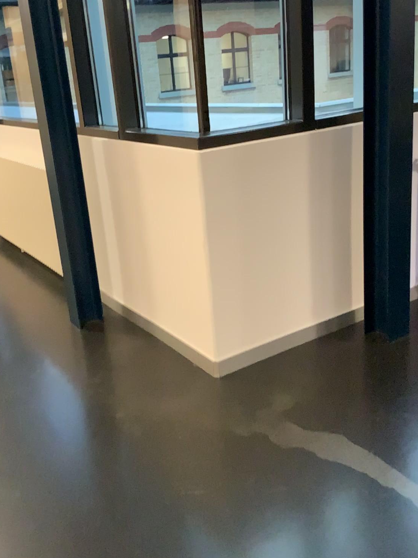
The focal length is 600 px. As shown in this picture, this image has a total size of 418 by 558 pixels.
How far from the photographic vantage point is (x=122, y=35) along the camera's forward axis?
294 cm

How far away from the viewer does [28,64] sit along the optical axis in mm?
3018

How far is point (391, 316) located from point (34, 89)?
7.12 feet

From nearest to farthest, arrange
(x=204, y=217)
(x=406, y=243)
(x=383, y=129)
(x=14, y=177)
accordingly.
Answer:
(x=204, y=217)
(x=383, y=129)
(x=406, y=243)
(x=14, y=177)

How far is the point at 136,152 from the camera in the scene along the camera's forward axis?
293 cm

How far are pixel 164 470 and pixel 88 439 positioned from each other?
0.40m

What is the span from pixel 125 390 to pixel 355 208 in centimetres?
144

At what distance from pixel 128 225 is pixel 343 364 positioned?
4.38 ft

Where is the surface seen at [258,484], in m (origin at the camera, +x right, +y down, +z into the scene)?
(0.17, 0.71, 2.13)

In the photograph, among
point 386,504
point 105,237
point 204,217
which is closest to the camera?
point 386,504

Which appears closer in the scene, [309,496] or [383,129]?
[309,496]

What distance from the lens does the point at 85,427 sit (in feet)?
8.37

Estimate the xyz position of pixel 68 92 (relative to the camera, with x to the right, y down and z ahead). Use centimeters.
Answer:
(-79, -105, 334)

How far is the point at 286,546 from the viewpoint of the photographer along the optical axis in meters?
1.86

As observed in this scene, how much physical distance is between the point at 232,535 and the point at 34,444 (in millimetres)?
958

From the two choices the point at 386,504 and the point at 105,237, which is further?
the point at 105,237

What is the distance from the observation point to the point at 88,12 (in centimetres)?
327

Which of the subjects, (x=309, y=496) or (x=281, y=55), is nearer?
(x=309, y=496)

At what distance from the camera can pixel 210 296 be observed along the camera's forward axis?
8.83 ft

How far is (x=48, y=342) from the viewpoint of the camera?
3381 millimetres

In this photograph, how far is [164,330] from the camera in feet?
10.6

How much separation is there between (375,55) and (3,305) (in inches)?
107

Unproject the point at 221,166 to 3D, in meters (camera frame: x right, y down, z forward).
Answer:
(0.05, -0.48, 2.57)
